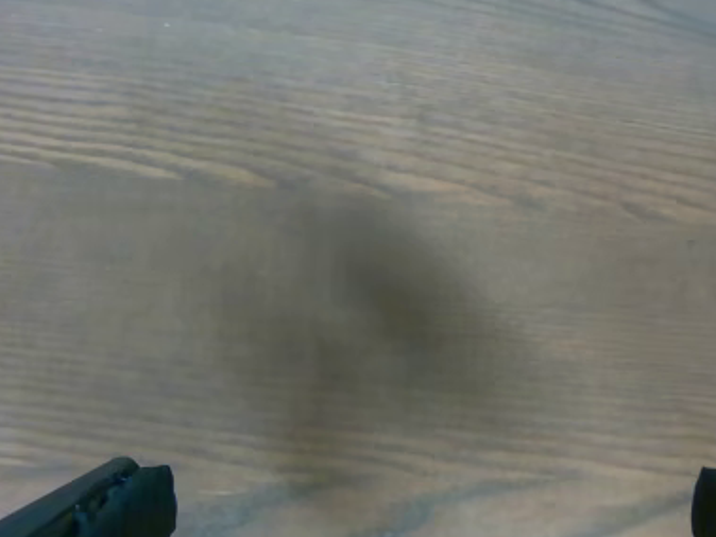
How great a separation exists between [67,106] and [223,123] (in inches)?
4.01

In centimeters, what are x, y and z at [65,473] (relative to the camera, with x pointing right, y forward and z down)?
(-14.6, 32.8, 10.4)

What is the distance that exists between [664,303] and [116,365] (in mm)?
336

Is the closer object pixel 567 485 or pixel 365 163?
pixel 567 485

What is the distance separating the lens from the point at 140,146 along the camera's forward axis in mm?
423

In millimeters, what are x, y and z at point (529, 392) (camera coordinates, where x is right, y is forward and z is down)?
(102, 353, 73)

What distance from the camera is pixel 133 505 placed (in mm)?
100

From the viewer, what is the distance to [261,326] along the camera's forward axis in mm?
368

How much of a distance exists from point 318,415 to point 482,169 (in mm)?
204

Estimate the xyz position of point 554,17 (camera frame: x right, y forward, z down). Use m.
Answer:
(0.167, 0.505, -0.212)

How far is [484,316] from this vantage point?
37.5 centimetres

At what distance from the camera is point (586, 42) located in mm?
494

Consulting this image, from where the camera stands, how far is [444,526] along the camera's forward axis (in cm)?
31.8

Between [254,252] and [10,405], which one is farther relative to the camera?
[254,252]

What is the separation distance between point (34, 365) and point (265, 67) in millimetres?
250

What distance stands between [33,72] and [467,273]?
0.325 metres

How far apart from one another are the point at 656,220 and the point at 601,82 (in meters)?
0.131

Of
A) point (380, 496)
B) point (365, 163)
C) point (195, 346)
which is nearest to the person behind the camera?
point (380, 496)

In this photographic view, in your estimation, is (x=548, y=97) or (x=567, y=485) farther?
(x=548, y=97)

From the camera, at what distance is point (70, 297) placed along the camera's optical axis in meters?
0.372

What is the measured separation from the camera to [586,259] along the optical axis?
0.397 metres

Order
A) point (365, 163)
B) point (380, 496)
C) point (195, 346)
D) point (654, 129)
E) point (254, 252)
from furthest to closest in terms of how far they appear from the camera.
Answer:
point (654, 129) → point (365, 163) → point (254, 252) → point (195, 346) → point (380, 496)

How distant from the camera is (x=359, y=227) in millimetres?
401
